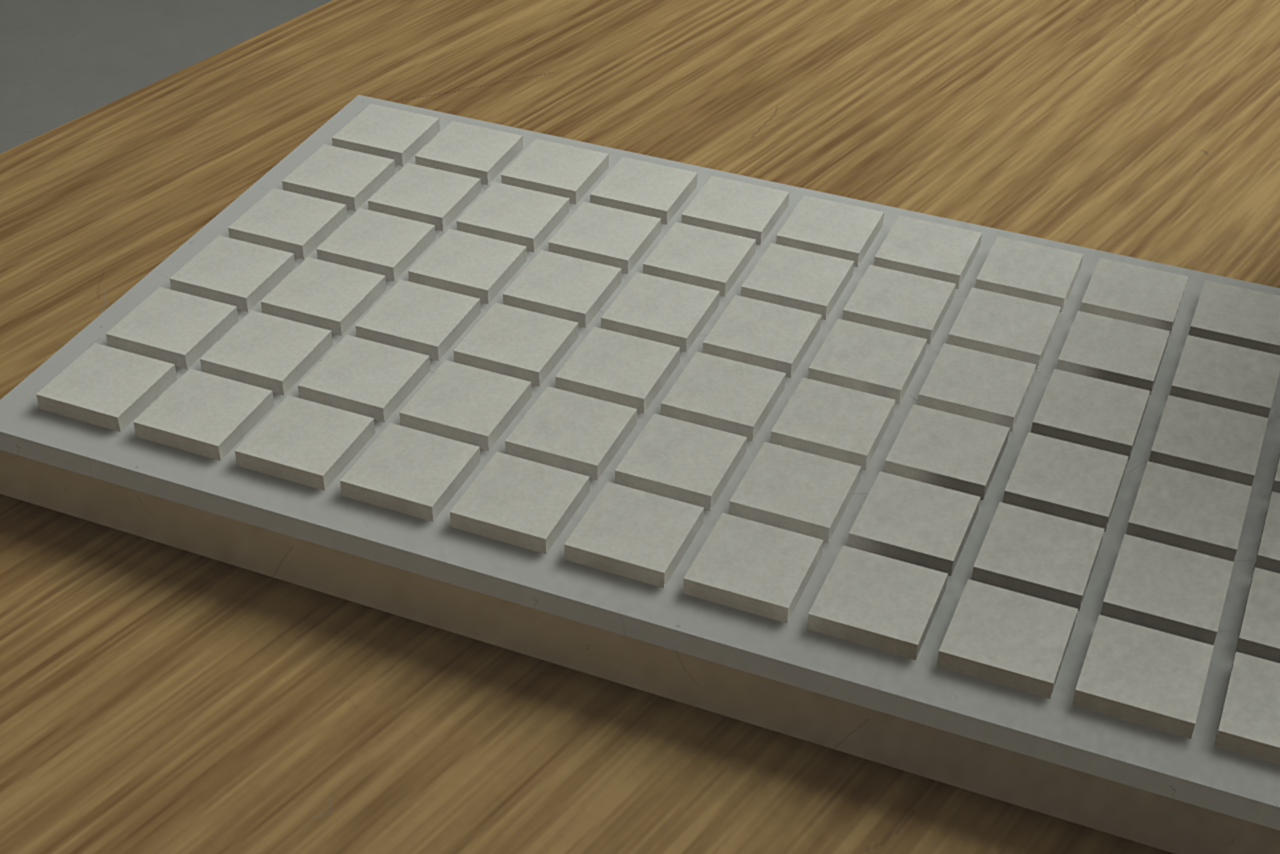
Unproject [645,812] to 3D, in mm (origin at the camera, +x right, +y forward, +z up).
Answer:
(1, 251, -53)

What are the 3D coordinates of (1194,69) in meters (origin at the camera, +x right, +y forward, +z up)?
(0.132, 0.433, 0.085)

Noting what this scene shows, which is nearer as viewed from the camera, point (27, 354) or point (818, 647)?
point (818, 647)

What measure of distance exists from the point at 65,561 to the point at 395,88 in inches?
6.63

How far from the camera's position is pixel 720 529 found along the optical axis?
0.273m

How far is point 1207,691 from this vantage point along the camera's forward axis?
0.823ft

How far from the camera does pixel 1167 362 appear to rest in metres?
0.313

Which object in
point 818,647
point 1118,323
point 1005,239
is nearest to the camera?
point 818,647

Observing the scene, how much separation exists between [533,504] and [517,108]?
0.162 m

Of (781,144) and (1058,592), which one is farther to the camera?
(781,144)

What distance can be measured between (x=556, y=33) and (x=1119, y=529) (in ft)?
0.730

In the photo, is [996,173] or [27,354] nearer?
[27,354]

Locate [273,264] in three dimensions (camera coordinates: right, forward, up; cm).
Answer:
(-6.6, 33.0, 2.9)

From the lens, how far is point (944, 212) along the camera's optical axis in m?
0.380

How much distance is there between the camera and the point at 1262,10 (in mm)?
459

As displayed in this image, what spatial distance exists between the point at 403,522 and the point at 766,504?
0.055 metres

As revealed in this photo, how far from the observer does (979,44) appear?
0.443 metres

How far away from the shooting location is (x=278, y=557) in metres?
0.283

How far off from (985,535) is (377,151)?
155mm

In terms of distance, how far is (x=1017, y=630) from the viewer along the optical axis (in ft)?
0.839

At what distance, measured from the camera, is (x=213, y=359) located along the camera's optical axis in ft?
1.006

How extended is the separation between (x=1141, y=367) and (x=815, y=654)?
0.089m

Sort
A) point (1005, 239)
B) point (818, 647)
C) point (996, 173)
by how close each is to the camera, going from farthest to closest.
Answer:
point (996, 173)
point (1005, 239)
point (818, 647)
